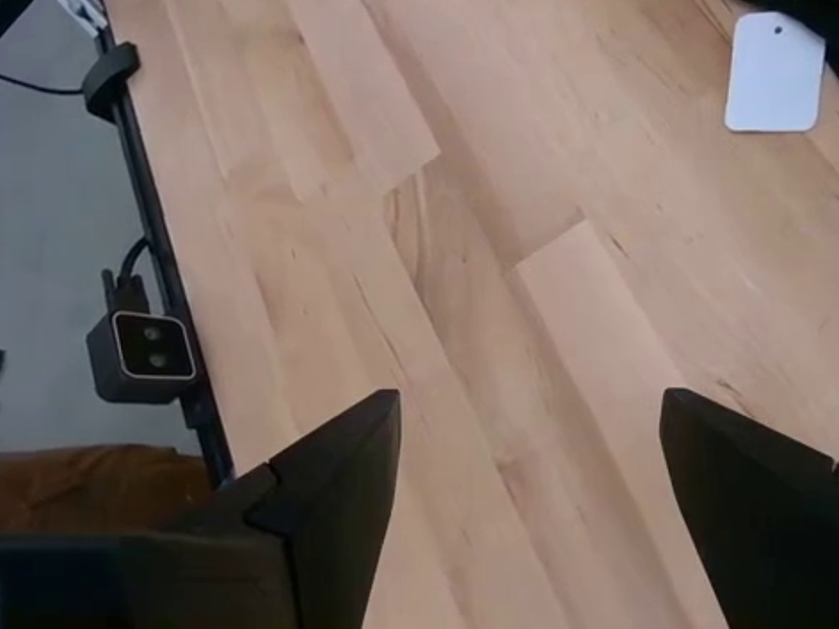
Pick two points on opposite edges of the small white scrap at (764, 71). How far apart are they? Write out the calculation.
Actual size ~ 3.6 cm
Edges: (731, 68), (821, 77)
Size in pixels = sqrt((821 - 731)**2 + (77 - 68)**2) = 90 px
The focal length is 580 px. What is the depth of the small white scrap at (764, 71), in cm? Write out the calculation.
Depth = focal length * actual size / size in pixels = 580 * 3.6 / 90 = 23.2 cm
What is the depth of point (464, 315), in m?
0.29
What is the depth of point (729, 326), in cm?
23.7
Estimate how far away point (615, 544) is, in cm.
24.2
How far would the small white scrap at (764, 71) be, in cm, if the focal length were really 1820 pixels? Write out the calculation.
Depth = focal length * actual size / size in pixels = 1820 * 3.6 / 90 = 72.8 cm
